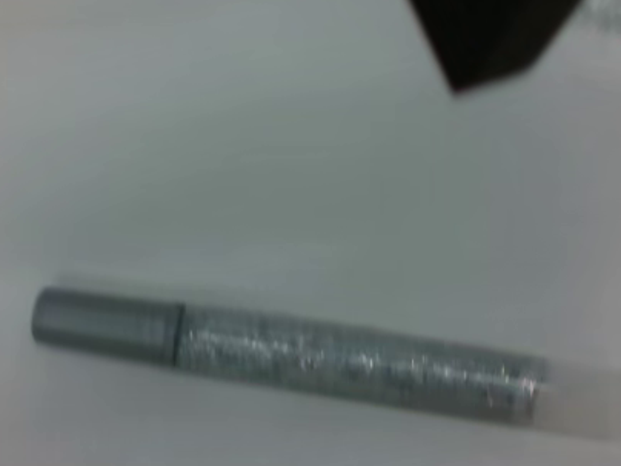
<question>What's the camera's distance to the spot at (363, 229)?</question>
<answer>0.225 m</answer>
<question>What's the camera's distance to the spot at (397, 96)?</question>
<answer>0.238 m</answer>
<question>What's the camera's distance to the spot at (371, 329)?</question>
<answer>0.209 m</answer>
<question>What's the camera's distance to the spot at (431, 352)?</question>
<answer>0.205 m</answer>
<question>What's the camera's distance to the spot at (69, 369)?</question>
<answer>0.210 m</answer>
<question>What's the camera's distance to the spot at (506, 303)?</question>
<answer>0.220 m</answer>
